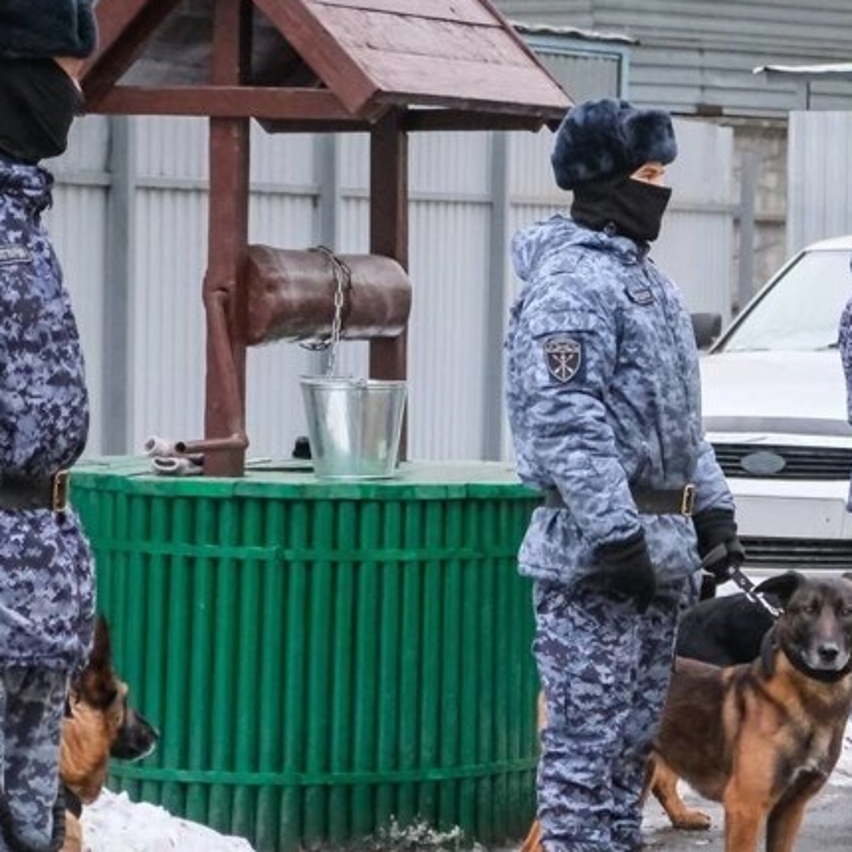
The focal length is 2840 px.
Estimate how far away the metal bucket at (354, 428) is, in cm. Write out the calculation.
Opposite edges: (302, 399), (407, 399)
Actual span ≈ 30.5 cm
Span in pixels = 407 − 302 = 105 px
Distance from the camera = focal length × actual span / span in pixels = 2840 × 30.5 / 105 = 825.0 cm
